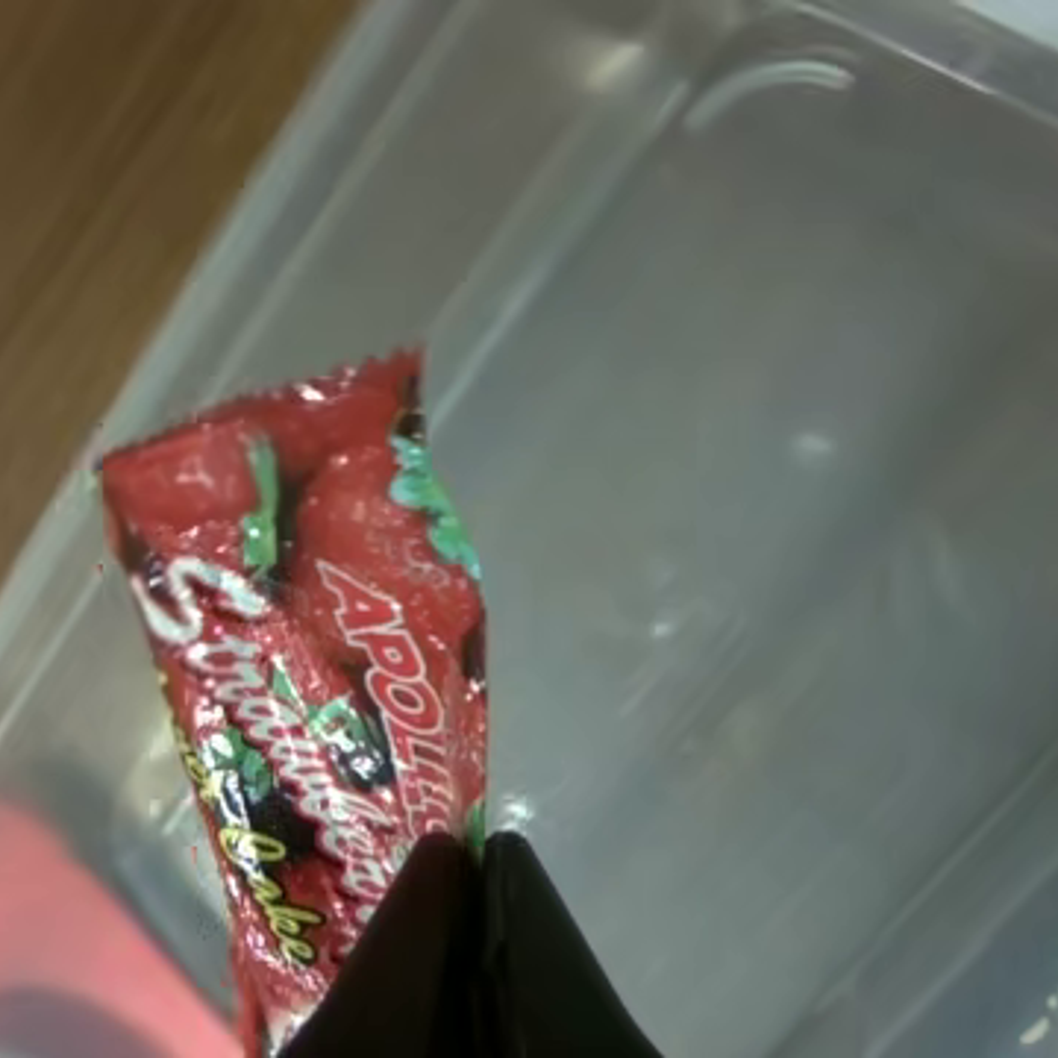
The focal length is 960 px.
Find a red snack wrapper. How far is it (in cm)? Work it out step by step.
Position in the image: (310, 706)
Opposite edges: (177, 746), (484, 663)
Span in pixels = √((484 − 177)² + (746 − 663)²) = 318 px
Physical span ≈ 3.6 cm
Distance = focal length × physical span / span in pixels = 960 × 3.6 / 318 = 10.9 cm
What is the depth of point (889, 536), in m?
0.221
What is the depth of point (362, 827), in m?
0.101
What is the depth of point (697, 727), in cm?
23.5
